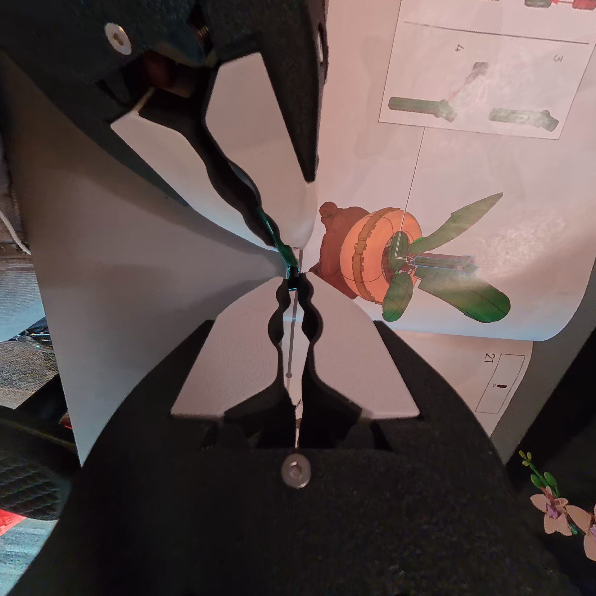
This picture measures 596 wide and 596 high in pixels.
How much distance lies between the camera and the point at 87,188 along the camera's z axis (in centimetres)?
14.9

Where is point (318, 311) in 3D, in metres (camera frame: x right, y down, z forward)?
(0.008, 0.005, 0.098)

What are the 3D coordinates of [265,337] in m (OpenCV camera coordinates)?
(-0.011, 0.014, 0.086)

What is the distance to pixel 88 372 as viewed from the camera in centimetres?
19.6

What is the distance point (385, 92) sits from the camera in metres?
0.128

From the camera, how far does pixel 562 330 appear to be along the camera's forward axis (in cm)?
17.3

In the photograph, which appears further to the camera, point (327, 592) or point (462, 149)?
point (462, 149)

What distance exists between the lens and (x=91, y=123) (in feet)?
0.292

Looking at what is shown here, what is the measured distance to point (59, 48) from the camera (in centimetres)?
6.6

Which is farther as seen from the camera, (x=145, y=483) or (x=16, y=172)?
(x=16, y=172)

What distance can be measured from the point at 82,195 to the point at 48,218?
28 mm

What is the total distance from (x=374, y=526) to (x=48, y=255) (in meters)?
0.223

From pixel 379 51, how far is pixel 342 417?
16.5 centimetres

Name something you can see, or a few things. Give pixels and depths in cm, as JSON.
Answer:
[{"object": "booklet", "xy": [451, 180], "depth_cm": 14.1}, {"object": "green stem", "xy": [283, 251], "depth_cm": 14.1}, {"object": "box", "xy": [564, 503], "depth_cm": 17.1}]

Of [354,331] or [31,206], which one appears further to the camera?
[31,206]

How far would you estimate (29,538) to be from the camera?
147.2cm

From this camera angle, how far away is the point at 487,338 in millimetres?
175

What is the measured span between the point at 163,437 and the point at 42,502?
43.5 centimetres
